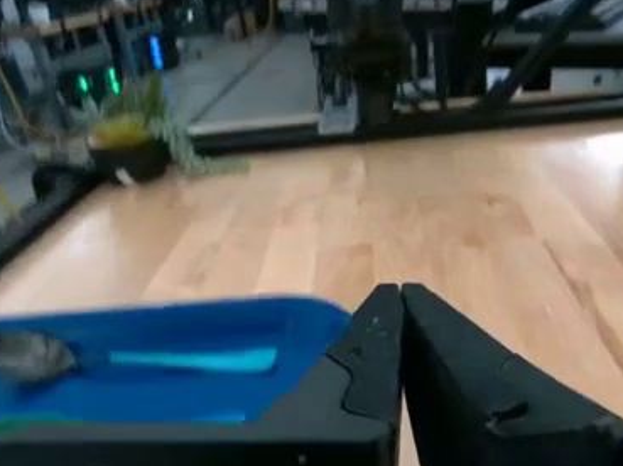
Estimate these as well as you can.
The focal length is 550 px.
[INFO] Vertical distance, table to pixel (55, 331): 1.7 cm
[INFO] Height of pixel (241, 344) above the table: 0.0 cm
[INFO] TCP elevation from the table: 16.6 cm
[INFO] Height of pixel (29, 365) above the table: 1.9 cm
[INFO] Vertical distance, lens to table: 23.1 cm
